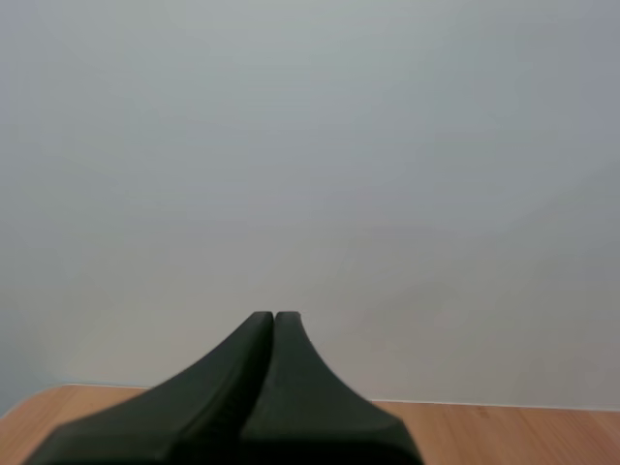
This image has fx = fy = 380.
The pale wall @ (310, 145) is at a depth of 368 millimetres.
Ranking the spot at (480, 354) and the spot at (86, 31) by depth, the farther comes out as the spot at (480, 354).
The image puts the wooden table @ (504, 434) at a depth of 411 millimetres.
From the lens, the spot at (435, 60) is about 340 millimetres away.
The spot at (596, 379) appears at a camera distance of 443 millimetres.
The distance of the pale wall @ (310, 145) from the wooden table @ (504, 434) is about 377 millimetres.
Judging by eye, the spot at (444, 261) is 403 millimetres from the camera.
